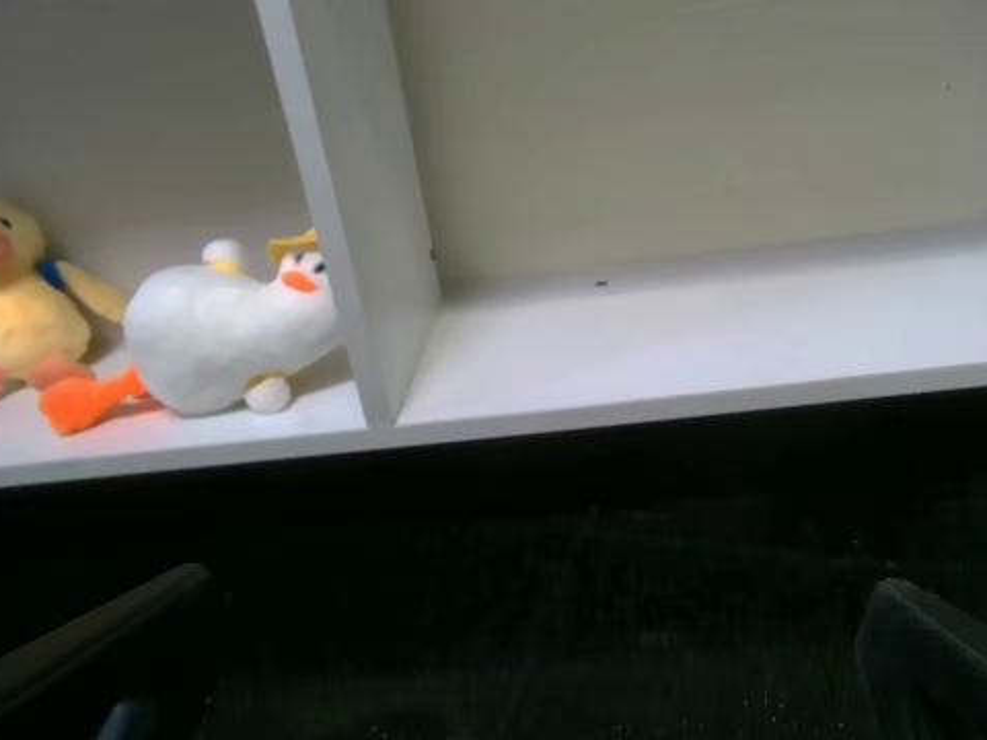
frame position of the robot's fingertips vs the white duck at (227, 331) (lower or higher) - lower
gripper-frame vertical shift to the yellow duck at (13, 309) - down 0.078 m
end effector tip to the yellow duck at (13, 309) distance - 0.433 m
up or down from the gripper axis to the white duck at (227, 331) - down
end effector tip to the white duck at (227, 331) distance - 0.283 m
